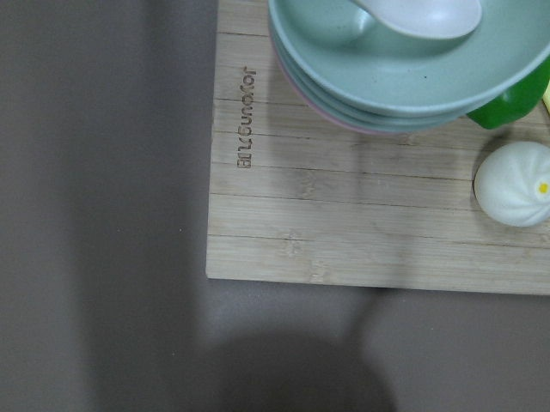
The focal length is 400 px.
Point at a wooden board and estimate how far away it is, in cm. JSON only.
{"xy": [369, 215], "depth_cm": 29.7}
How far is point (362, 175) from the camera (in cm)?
29.3
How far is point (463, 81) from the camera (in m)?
0.200
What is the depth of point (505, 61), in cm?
18.3
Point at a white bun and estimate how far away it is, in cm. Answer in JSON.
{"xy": [516, 183], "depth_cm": 26.5}
